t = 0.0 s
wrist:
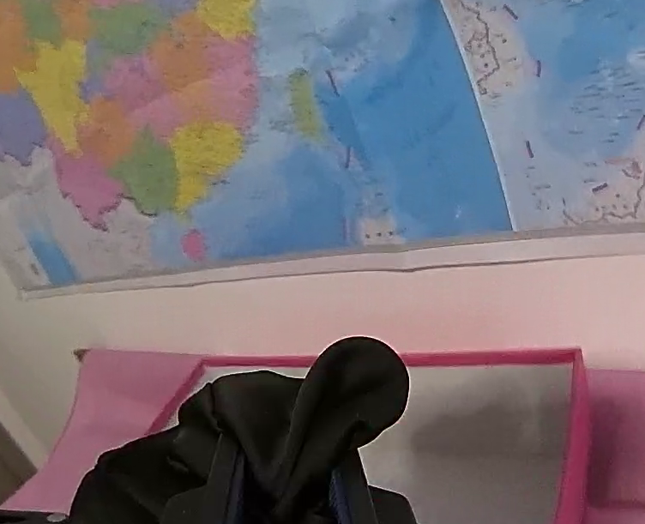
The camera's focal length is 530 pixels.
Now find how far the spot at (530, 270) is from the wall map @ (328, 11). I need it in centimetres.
roughly 18.8 centimetres

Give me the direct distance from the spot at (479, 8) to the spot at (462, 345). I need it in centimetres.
22.1 centimetres or so.

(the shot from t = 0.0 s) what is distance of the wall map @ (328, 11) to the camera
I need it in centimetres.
I'd say 27.6 centimetres.

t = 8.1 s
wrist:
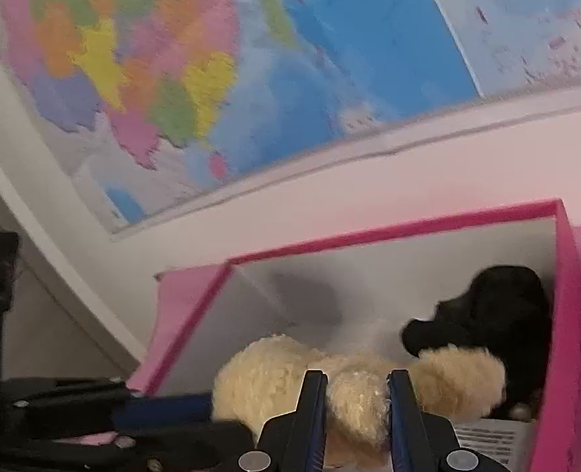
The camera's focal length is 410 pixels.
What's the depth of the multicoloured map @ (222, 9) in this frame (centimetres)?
Around 27.5 centimetres.

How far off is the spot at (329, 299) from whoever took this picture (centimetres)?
Roughly 34.1 centimetres from the viewpoint.

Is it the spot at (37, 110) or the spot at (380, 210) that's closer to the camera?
The spot at (380, 210), I think.

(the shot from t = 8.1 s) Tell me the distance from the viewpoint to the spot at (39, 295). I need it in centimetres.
Approximately 127.5 centimetres.

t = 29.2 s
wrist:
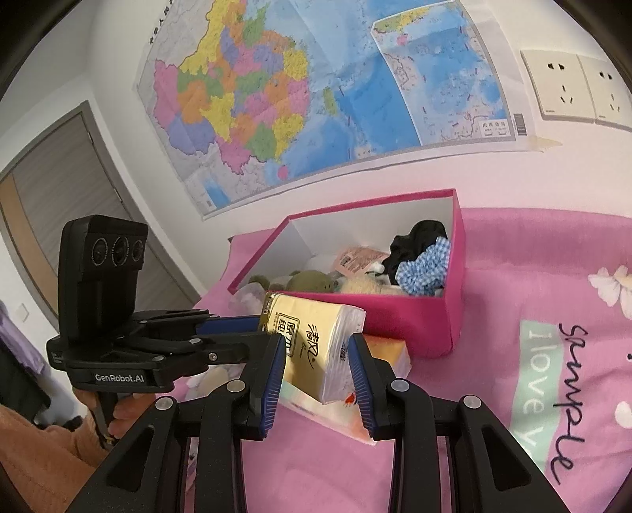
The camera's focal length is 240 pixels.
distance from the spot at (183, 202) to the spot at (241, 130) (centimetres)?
About 54.3 centimetres.

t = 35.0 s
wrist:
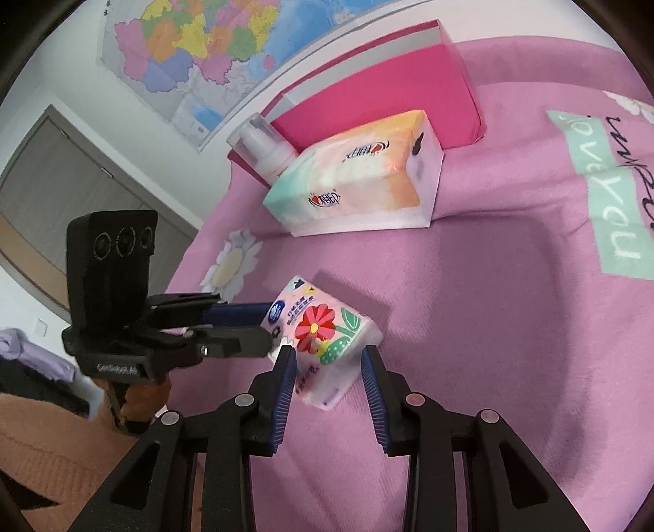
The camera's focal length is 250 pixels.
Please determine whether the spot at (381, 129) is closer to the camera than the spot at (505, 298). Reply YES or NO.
NO

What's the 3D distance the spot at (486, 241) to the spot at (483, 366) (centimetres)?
approx 7.2 centimetres

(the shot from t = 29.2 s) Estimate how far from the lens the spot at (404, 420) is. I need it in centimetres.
Looks like 6.1 centimetres.

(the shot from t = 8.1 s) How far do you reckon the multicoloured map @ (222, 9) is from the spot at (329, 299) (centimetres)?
24.9 centimetres or so.

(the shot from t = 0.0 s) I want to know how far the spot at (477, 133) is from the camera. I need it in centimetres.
Somewhere near 27.3 centimetres.

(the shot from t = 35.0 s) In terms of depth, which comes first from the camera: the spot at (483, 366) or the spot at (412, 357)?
That would be the spot at (483, 366).

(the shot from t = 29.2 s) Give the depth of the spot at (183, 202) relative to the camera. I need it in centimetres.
Somewhere near 84.1 centimetres.

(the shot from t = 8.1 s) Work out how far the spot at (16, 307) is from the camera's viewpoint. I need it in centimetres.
Maybe 121.2 centimetres.

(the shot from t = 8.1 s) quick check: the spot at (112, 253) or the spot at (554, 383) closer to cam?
The spot at (554, 383) is closer.

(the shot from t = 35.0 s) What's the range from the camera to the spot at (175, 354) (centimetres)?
The depth is 11.3 centimetres.

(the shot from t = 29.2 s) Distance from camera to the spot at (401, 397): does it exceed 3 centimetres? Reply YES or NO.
YES

